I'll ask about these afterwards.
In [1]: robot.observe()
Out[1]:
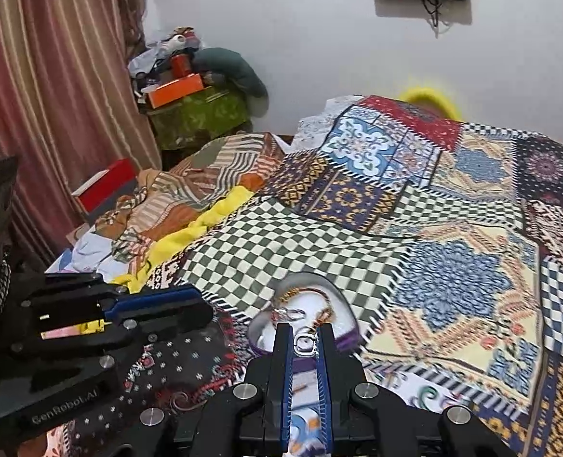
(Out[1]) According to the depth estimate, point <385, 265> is 30.9 cm from the camera.
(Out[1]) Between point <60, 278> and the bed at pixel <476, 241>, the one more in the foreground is point <60, 278>.
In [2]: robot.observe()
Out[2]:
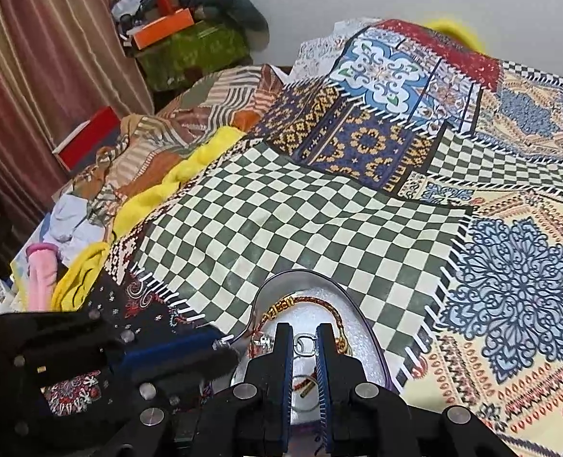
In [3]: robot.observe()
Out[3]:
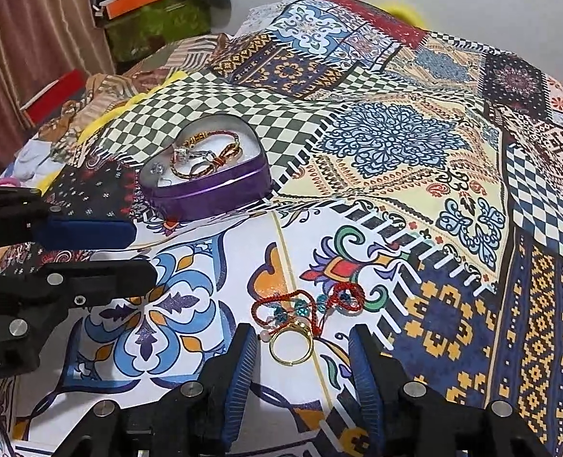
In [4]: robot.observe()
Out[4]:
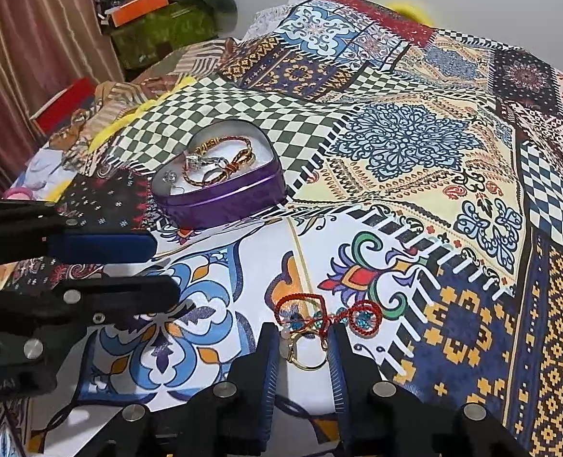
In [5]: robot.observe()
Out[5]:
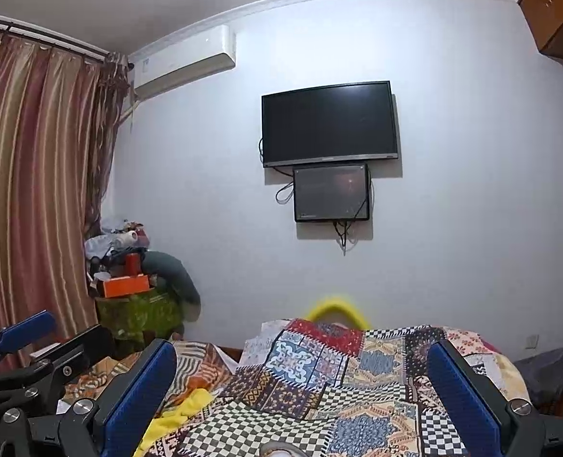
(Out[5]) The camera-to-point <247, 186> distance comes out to 172.7 cm.
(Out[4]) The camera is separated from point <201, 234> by 20.3 cm.
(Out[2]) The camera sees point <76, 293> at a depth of 46.4 cm.
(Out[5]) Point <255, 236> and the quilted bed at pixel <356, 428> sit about 134.0 cm from each other.
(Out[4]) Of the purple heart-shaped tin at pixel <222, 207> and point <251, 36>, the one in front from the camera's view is the purple heart-shaped tin at pixel <222, 207>.
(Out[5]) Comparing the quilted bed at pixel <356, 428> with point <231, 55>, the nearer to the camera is the quilted bed at pixel <356, 428>.
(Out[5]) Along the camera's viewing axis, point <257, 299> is 172.5 cm out.
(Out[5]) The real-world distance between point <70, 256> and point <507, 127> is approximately 269.8 cm.
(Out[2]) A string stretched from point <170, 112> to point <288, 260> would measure 89.9 cm.
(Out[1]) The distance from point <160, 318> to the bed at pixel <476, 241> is 34.4 cm.
